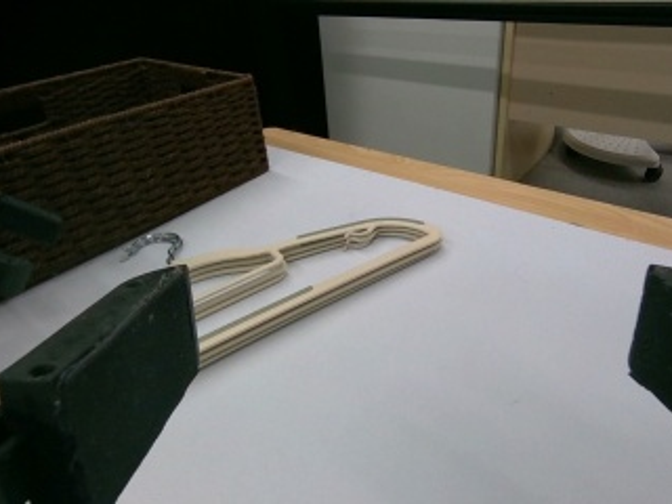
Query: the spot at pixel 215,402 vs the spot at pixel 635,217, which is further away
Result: the spot at pixel 635,217
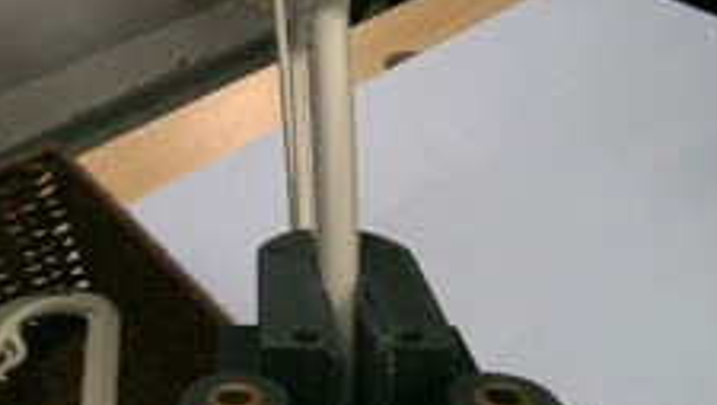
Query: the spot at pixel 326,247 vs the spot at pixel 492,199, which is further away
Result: the spot at pixel 492,199
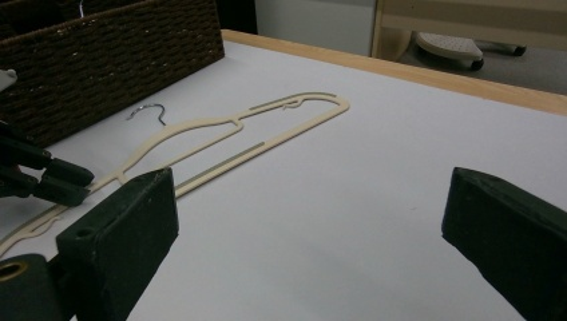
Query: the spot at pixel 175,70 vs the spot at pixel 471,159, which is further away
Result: the spot at pixel 175,70
